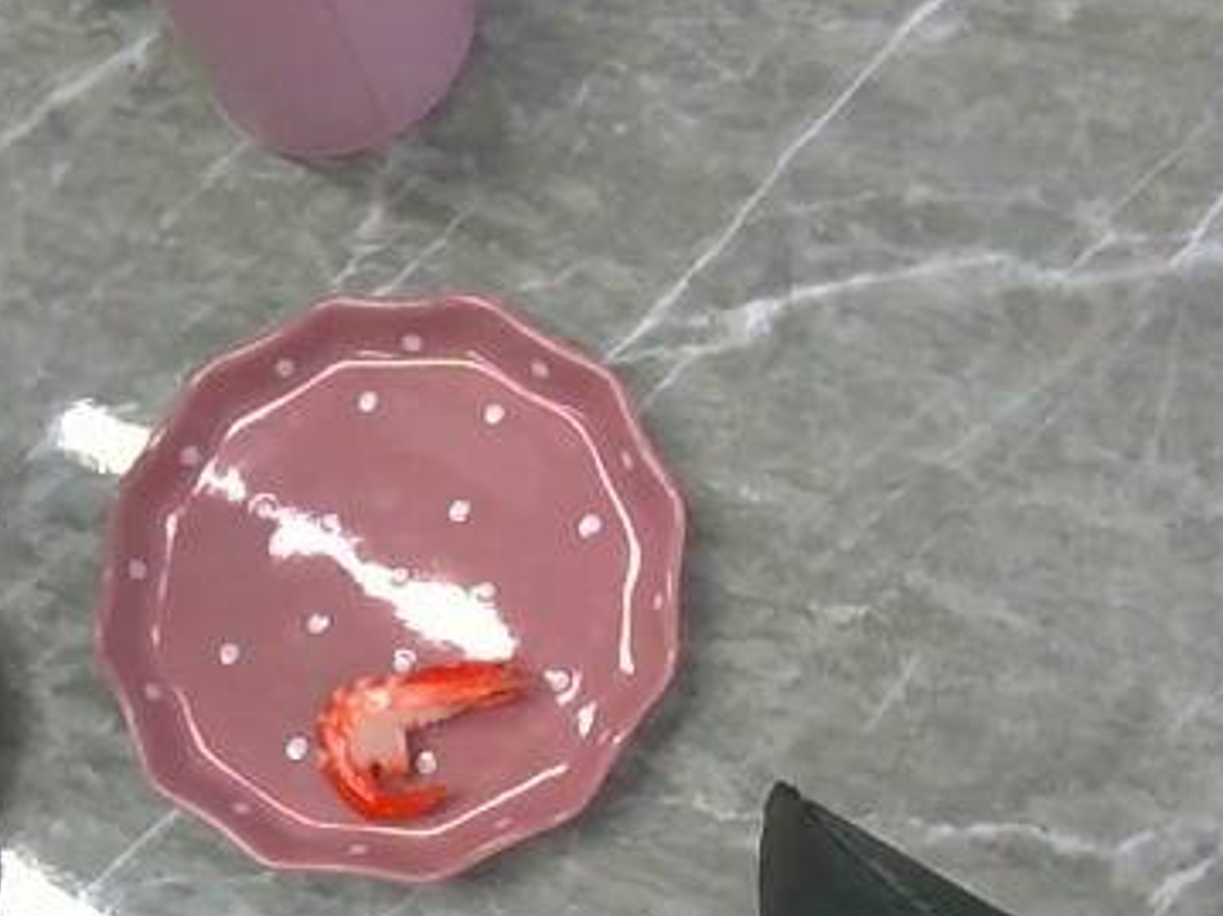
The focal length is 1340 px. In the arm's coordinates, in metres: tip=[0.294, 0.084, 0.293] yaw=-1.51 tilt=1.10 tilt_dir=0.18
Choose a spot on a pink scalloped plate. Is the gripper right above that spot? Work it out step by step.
Pink scalloped plate: at (291, 495)
Spot straight below the gripper: (623, 901)
Error right in the picture ≈ -0.108 m
Error up in the picture ≈ 0.137 m
Picture right, in the arm's axes = (cos(yaw), sin(yaw)) = (cos(-1.51), sin(-1.51)) = (0.061, -0.998)
Picture up, in the arm's axes = (-sin(yaw), cos(yaw)) = (0.998, 0.061)
Move = error right × picture right + error up × picture up = -0.108 × (0.061, -0.998) + 0.137 × (0.998, 0.061) = (0.130, 0.116) m
Target = tip + move = (0.294, 0.084) + (0.130, 0.116) = (0.424, 0.200) m
Distance to move = √(0.130² + 0.116²) = 0.174 m
Lined up (within 0.02 m)? 0.174 ≥ 0.02, so no
